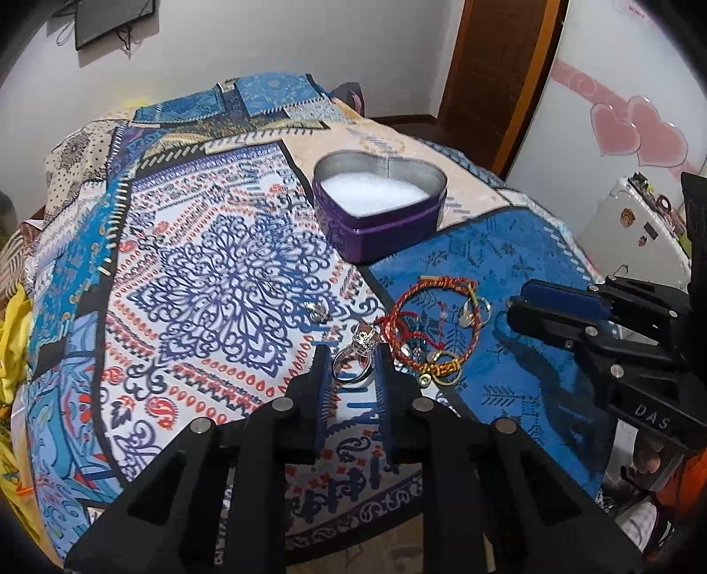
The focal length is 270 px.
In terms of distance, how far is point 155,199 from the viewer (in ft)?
0.643

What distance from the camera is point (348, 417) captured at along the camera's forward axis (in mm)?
111

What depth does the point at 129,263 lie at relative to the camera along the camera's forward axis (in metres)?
0.143

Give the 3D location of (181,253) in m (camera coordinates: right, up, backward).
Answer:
(-0.127, 0.023, -0.171)

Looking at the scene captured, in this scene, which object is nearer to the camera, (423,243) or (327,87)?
(423,243)

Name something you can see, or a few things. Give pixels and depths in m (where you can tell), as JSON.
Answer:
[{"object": "gold ring", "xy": [477, 305]}, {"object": "small silver charm", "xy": [316, 309], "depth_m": 0.153}, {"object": "open purple heart-shaped tin", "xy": [380, 234], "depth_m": 0.158}, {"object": "patterned bedspread", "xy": [199, 274], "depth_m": 0.160}, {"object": "white suitcase", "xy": [636, 221]}, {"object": "stone", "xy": [354, 371], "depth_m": 0.132}]

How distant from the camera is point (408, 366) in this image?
0.135 m

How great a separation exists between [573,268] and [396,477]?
0.733 ft

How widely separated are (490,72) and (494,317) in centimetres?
196.0

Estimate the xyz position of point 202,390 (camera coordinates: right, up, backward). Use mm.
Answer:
(-65, -46, -97)

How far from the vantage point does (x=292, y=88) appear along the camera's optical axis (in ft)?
1.841

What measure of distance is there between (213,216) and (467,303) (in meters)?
0.200

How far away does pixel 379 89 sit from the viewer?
1.486 metres

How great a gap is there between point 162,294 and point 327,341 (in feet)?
0.352

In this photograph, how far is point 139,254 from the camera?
0.493 ft

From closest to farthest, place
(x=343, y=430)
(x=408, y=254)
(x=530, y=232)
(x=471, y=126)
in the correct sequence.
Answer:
(x=343, y=430), (x=408, y=254), (x=530, y=232), (x=471, y=126)

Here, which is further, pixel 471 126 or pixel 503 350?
pixel 471 126

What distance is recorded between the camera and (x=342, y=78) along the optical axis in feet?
4.249
